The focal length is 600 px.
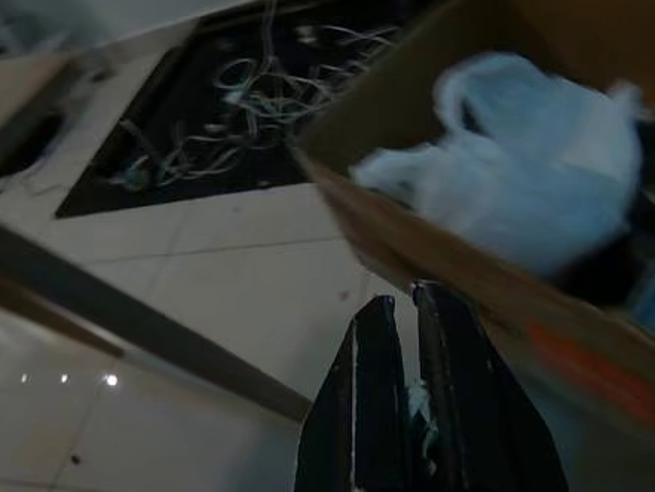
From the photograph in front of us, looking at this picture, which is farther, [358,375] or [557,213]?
[557,213]

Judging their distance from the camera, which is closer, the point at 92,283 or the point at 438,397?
the point at 438,397

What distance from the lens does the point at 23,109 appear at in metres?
0.570

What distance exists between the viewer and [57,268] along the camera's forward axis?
2.276 ft

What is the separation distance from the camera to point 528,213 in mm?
446

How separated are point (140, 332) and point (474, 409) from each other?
776 millimetres

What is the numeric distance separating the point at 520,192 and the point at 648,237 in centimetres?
10.3

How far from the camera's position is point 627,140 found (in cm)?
45.8

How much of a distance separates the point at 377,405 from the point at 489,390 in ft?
0.049

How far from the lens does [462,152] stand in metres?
0.494

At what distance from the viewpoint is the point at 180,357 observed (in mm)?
864

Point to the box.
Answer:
[474,277]

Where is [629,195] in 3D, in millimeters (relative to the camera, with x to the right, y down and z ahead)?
(229, -38, 450)

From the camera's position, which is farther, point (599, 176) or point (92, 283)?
point (92, 283)

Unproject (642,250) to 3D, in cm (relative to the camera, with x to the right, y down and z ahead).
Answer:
(23.7, 0.4, 44.7)

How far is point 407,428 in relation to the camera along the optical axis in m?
0.072

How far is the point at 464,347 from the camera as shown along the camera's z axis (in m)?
0.084

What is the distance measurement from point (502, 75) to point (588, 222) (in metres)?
0.162

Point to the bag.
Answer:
[533, 171]
